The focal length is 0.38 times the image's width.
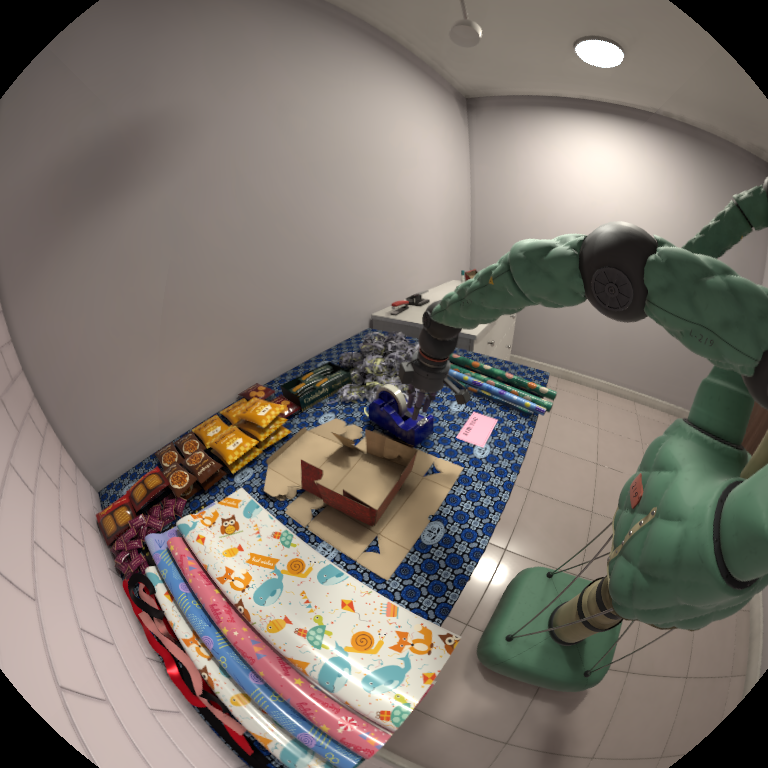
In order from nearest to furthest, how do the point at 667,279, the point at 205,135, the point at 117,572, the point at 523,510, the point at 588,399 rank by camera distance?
the point at 667,279
the point at 117,572
the point at 205,135
the point at 523,510
the point at 588,399

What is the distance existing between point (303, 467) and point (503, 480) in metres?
0.439

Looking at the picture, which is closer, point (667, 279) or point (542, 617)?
point (667, 279)

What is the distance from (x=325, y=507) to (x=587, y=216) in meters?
2.505

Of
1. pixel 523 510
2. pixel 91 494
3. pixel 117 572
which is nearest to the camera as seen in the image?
pixel 117 572

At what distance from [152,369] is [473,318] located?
32.73 inches

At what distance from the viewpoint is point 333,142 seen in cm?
86.9

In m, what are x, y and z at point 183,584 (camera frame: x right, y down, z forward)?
(-0.376, 0.376, 0.354)

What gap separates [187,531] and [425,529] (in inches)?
19.37

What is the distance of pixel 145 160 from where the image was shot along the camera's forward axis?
1.321 feet

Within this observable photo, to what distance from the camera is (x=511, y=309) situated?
0.342 meters

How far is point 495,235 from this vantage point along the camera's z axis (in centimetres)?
210.7

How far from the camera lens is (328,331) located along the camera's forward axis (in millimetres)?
1215

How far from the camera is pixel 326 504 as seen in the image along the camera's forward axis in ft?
1.823

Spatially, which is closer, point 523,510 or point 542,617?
point 542,617

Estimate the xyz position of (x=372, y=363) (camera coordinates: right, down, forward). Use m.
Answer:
(-0.037, -0.066, 0.926)

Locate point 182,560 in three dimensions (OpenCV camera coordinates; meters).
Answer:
(-0.390, 0.342, 0.387)

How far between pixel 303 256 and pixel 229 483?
81.7 centimetres

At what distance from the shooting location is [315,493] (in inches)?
22.53

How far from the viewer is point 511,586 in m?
0.823

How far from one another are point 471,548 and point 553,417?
5.845ft

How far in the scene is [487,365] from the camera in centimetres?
103.9

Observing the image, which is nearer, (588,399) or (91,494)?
(91,494)
